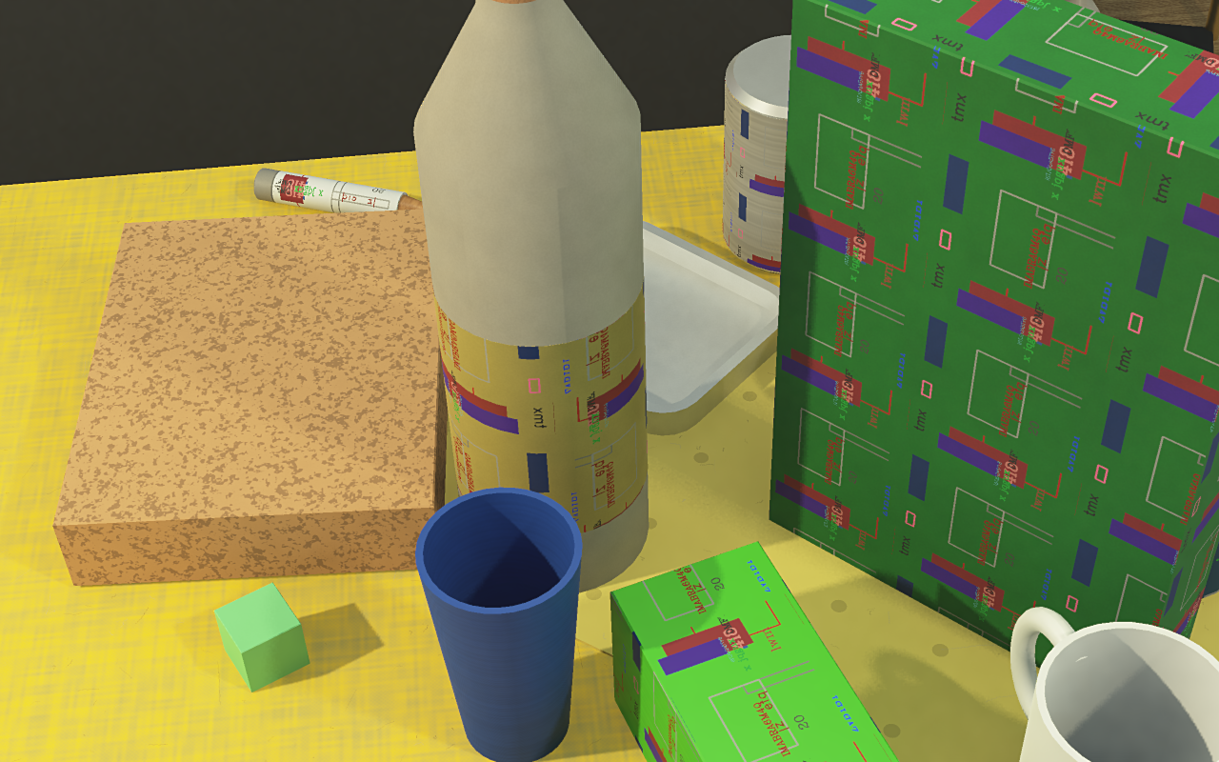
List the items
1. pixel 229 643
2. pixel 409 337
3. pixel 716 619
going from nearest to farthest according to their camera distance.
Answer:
pixel 716 619, pixel 229 643, pixel 409 337

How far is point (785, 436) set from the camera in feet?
2.73

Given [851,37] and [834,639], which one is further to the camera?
[834,639]

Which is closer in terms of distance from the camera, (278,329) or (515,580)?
(515,580)

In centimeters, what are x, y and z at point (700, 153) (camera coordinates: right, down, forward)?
(5.3, -13.3, 108.8)

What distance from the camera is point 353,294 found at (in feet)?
3.07

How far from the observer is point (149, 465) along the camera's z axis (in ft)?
2.80

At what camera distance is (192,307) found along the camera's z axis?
0.93 metres

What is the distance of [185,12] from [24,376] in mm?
413

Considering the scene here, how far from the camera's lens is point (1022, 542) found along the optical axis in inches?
30.27

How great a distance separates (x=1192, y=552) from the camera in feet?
2.42

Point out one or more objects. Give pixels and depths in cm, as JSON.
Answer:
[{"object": "block", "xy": [262, 636], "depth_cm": 80.0}, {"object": "marker", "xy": [328, 193], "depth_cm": 104.2}]

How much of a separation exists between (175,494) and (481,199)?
241 mm

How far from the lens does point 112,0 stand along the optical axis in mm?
1279

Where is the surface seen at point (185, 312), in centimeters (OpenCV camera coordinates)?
(-21.3, -3.4, 93.0)

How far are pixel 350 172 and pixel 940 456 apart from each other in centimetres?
45.2

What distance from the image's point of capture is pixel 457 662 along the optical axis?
2.414 ft

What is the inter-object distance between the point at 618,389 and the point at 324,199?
33.1 centimetres
